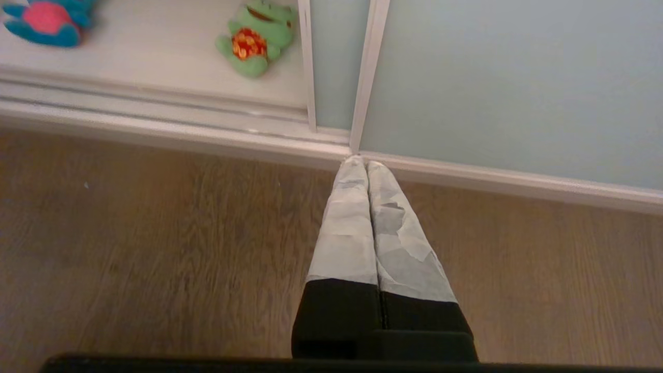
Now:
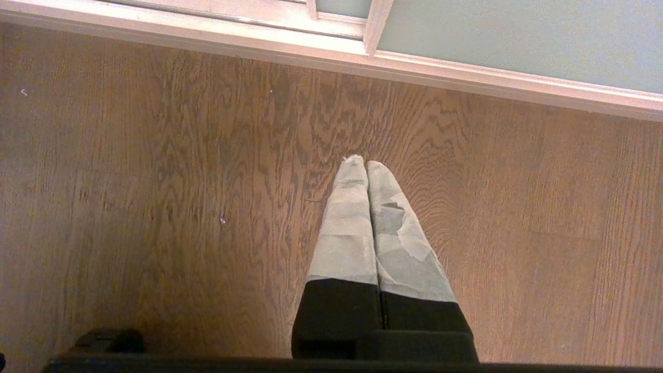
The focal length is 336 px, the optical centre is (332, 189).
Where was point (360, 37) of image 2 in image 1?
[347, 142]
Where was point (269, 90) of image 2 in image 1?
[278, 183]
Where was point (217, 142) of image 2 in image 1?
[233, 223]
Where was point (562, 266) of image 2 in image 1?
[537, 330]
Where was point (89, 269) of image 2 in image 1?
[103, 338]
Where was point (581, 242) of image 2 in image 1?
[548, 306]
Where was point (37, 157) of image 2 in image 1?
[82, 236]
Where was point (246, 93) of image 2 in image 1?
[260, 185]
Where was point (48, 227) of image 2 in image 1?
[76, 297]
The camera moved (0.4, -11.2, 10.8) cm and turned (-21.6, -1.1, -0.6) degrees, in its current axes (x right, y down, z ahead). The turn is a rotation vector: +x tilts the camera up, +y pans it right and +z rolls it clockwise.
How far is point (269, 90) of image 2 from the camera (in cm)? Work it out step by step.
In image 1: (278, 183)
Lens distortion: small
With the camera's turn undone = (278, 183) rotated by (21.6, 1.1, 0.6) degrees = (281, 49)
Shift in y = 49 - 90 = -41 px
Pixels from centre = 49 - 189 = -140 px
Depth = (focal length * move down - pixels from centre * move ahead) / shift = (336 * (-11.2) - (-140) * 10.8) / (-41) = (-3763.2 - (-1512)) / (-41) = -2251.2 / (-41) = 54.9 cm
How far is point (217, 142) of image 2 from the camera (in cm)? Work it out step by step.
In image 1: (233, 223)
Lens distortion: small
With the camera's turn undone = (233, 223) rotated by (21.6, 1.1, 0.6) degrees = (237, 93)
Shift in y = 93 - 142 = -49 px
Pixels from centre = 93 - 189 = -96 px
Depth = (focal length * move down - pixels from centre * move ahead) / shift = (336 * (-11.2) - (-96) * 10.8) / (-49) = (-3763.2 - (-1036.8)) / (-49) = -2726.4 / (-49) = 55.6 cm
